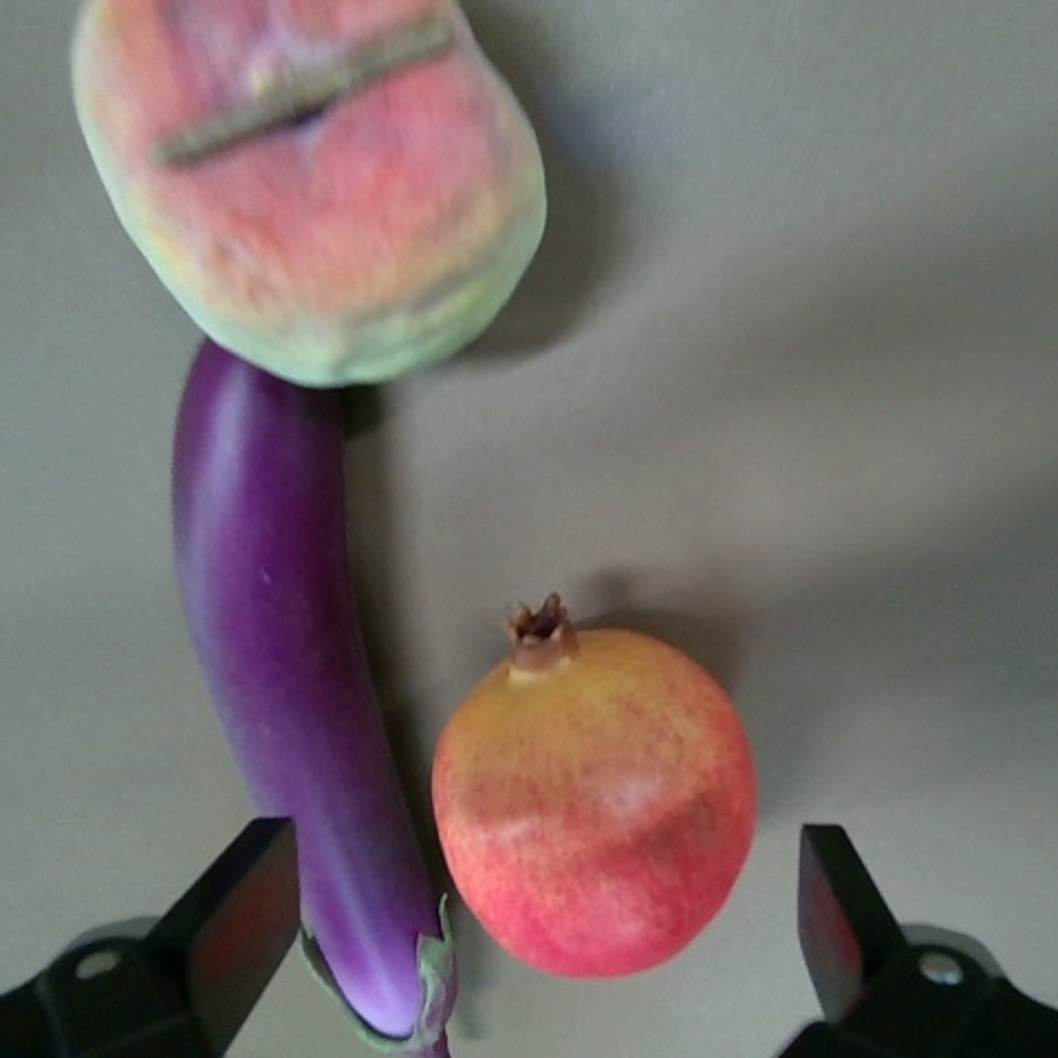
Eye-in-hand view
width of the fruit near (594, 770) in scene (inches) = 2.8
the eggplant near (261, 486) distance from viewpoint (inches) = 7.6
